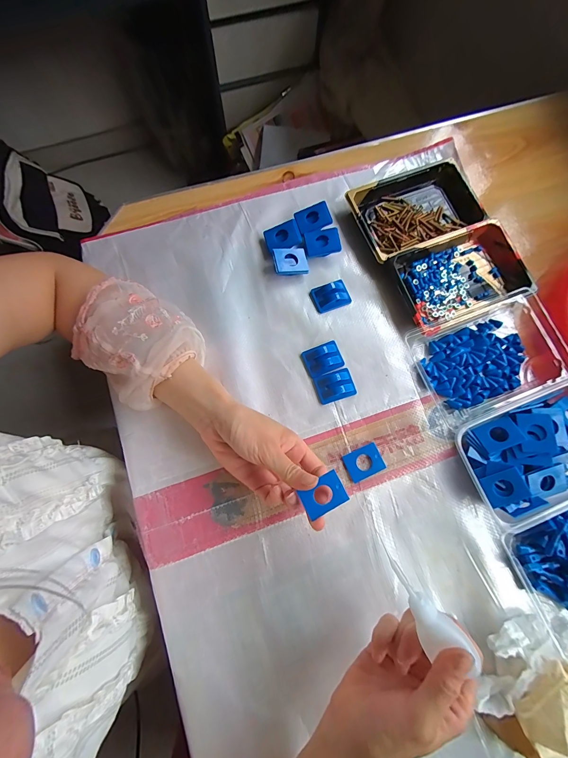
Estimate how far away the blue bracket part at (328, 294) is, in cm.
39.1
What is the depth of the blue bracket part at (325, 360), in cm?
37.3
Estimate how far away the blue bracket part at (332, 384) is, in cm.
36.5
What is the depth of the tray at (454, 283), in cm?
38.9
